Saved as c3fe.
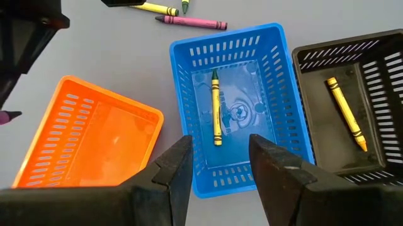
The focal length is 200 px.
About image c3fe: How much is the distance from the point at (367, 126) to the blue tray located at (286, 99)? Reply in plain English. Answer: The actual distance between the point at (367, 126) and the blue tray located at (286, 99) is close to 0.117 meters.
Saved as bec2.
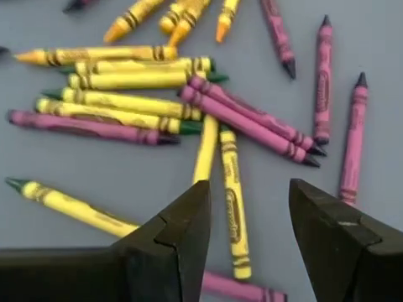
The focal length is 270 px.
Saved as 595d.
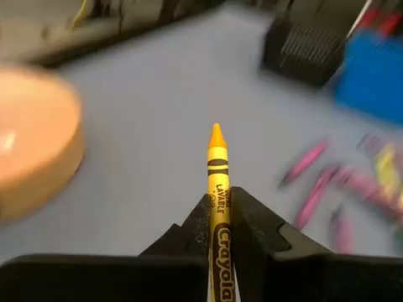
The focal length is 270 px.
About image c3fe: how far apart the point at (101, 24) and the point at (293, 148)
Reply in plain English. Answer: Measured in 3D, the distance from the point at (101, 24) to the point at (293, 148) is 0.278 meters.
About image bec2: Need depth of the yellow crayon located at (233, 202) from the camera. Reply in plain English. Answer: In camera coordinates, the yellow crayon located at (233, 202) has a depth of 0.146 meters.
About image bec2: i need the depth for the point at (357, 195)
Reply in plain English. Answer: The estimated depth of the point at (357, 195) from the camera is 0.154 meters.
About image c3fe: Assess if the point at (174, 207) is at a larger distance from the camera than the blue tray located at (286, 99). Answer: No
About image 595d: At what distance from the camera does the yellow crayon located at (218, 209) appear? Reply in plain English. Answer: The yellow crayon located at (218, 209) lies at roughly 0.090 meters from the camera.
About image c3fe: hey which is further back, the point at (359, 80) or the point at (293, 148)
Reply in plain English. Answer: For the point at (359, 80) versus the point at (293, 148), the deeper object is the point at (359, 80).
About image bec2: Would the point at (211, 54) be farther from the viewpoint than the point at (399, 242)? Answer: Yes
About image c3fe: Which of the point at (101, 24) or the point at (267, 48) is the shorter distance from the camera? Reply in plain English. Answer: Comparing the point at (101, 24) and the point at (267, 48), the smaller distance from the camera belongs to the point at (267, 48).
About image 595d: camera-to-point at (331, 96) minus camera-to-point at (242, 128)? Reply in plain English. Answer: Depth-wise, the point at (331, 96) exceeds the point at (242, 128) by 0.098 meters.
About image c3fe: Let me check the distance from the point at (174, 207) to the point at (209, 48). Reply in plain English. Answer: The segment joining the point at (174, 207) and the point at (209, 48) has a length of 0.181 meters.
